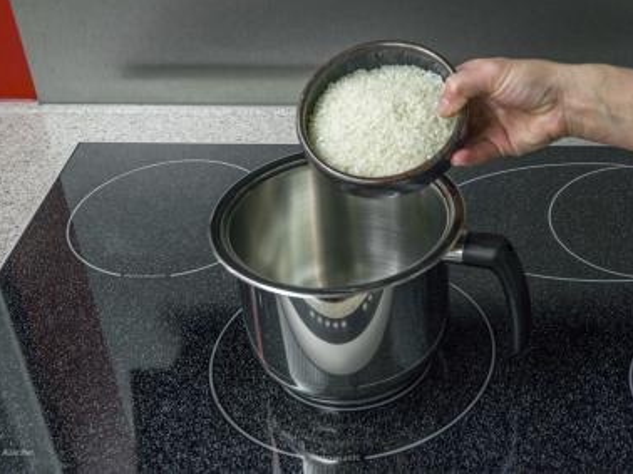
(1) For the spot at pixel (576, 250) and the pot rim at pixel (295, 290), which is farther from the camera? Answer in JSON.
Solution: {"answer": "spot at pixel (576, 250)"}
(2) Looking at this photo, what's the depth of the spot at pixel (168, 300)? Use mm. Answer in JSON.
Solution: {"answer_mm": 1128}
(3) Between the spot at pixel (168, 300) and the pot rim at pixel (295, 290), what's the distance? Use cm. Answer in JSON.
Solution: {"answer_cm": 21.4}
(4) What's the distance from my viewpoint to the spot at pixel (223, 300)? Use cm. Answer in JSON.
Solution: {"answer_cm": 112.9}
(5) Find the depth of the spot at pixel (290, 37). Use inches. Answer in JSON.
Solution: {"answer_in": 52.8}
